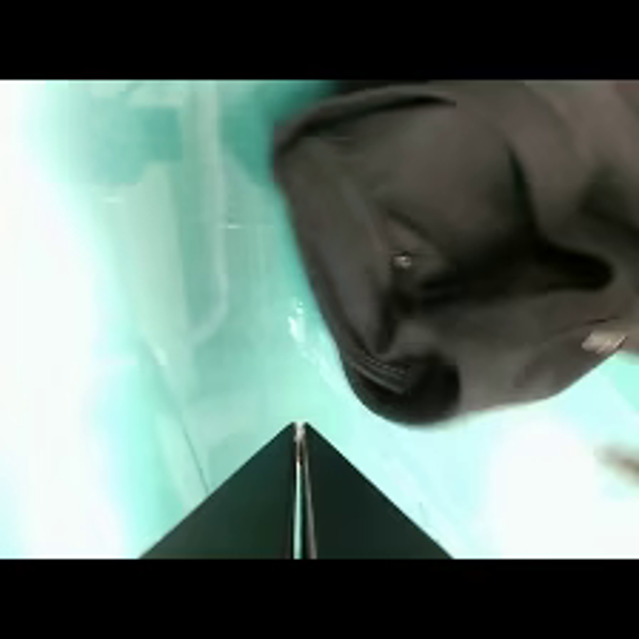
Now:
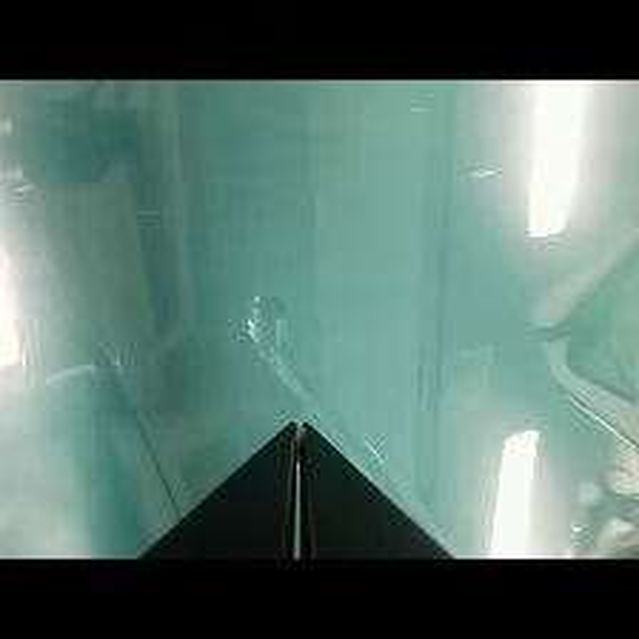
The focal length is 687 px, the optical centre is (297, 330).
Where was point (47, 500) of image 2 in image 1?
[124, 508]
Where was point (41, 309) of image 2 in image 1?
[133, 320]
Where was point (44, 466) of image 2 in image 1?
[124, 474]
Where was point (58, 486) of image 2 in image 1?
[136, 494]
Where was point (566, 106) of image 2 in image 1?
out of view
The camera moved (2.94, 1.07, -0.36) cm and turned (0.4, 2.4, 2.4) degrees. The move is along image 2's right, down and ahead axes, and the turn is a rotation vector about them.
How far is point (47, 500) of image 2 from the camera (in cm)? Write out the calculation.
Match in image 1: (124, 508)
Lens distortion: small
Corrected for the turn = (124, 508) rotated by (-0.4, -2.4, -2.4) degrees = (101, 523)
Disparity in x = 101 − 47 = 54 px
Pixels from centre = 101 − 297 = -196 px
Depth = (focal length × move right − pixels from centre × move ahead) ÷ disparity = (687 × 2.94 − (-196) × (-0.36)) ÷ 54 = (2019.78 − 70.56) ÷ 54 = 1949.22 ÷ 54 = 36.1 cm
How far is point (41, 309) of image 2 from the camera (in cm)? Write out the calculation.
Match in image 1: (133, 320)
Lens distortion: small
Corrected for the turn = (133, 320) rotated by (-0.4, -2.4, -2.4) degrees = (102, 332)
Disparity in x = 102 − 41 = 61 px
Pixels from centre = 102 − 297 = -195 px
Depth = (focal length × move right − pixels from centre × move ahead) ÷ disparity = (687 × 2.94 − (-195) × (-0.36)) ÷ 61 = (2019.78 − 70.2) ÷ 61 = 1949.58 ÷ 61 = 32.0 cm
